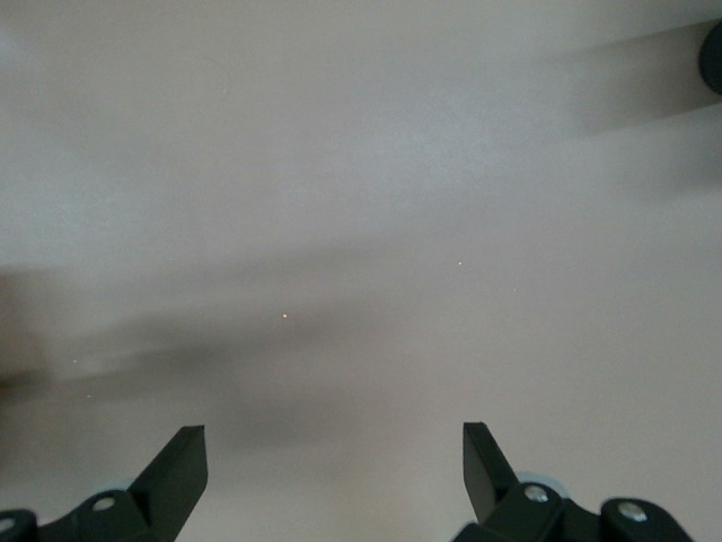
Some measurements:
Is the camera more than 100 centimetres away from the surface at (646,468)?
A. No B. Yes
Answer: A
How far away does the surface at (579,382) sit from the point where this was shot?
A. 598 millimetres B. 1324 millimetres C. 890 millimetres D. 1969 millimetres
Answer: A
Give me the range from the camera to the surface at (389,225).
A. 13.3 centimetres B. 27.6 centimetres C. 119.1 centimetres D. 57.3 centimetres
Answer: D
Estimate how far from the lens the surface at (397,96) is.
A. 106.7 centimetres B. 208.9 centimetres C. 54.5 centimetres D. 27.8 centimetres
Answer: C
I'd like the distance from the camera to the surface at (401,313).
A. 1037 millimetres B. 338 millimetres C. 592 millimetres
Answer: C
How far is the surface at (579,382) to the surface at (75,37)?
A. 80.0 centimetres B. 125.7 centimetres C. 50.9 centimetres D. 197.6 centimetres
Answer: A
